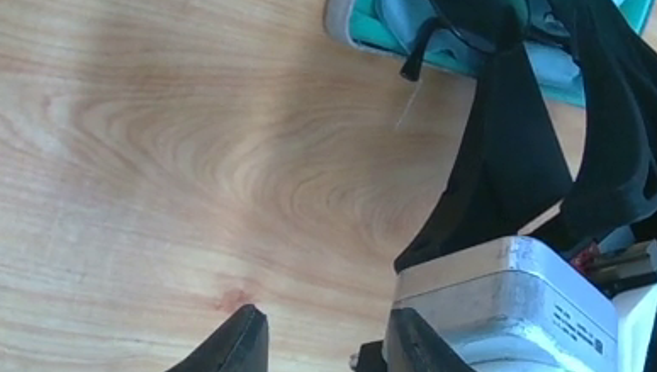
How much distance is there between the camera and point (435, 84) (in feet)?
0.99

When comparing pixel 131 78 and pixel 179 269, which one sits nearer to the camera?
pixel 131 78

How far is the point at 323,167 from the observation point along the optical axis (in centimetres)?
28.6

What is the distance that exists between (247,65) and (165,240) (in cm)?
6.8

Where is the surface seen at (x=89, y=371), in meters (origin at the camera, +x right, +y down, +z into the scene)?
(-0.086, 0.067, 0.261)

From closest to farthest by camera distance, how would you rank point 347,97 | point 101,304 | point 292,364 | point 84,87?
point 84,87, point 101,304, point 347,97, point 292,364

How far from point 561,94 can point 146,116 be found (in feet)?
0.60

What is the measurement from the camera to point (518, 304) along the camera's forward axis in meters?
0.16

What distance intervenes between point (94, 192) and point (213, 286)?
2.42 inches

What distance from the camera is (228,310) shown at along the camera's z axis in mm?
285

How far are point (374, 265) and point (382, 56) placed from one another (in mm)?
91

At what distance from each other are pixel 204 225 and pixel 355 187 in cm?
6.6

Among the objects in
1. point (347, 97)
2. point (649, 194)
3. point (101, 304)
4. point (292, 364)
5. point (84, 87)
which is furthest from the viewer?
point (292, 364)

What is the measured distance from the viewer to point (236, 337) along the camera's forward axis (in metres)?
0.12

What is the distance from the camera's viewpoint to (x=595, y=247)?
20.5 centimetres

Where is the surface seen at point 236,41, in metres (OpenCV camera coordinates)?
(-0.031, -0.048, 0.249)

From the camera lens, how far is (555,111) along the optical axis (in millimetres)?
346

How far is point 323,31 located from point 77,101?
0.294 feet

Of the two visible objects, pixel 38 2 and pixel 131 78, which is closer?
pixel 38 2

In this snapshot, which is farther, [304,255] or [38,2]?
[304,255]

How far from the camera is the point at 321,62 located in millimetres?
269

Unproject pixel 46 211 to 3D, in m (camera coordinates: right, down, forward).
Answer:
(-0.090, 0.008, 0.233)

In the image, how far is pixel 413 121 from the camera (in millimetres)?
303
